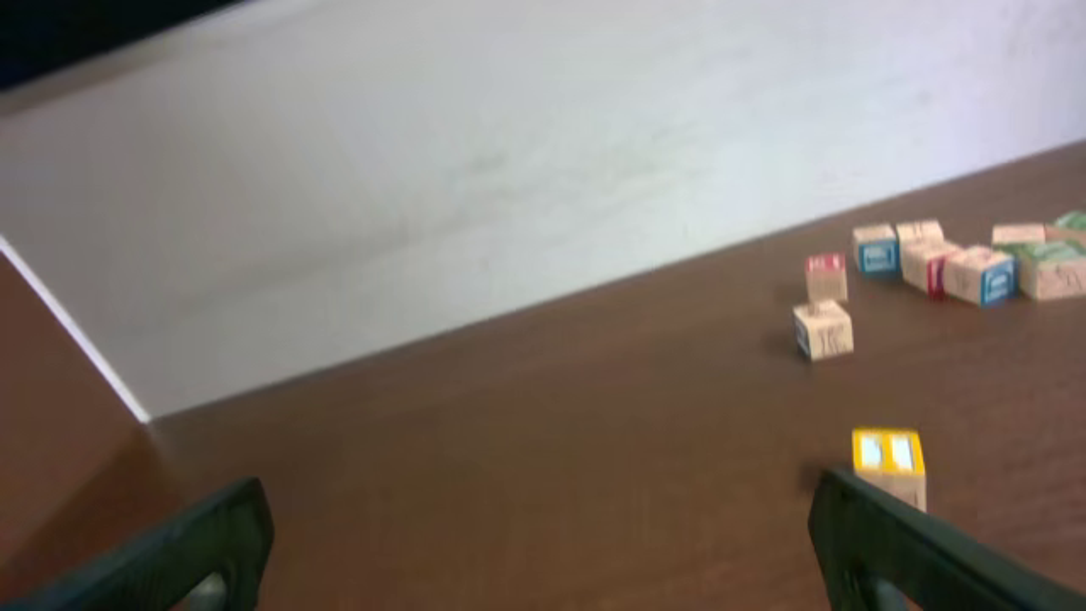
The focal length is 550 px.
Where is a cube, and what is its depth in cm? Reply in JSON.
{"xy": [823, 323], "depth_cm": 39.4}
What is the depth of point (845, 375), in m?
0.385
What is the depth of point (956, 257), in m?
0.415
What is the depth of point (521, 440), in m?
0.433
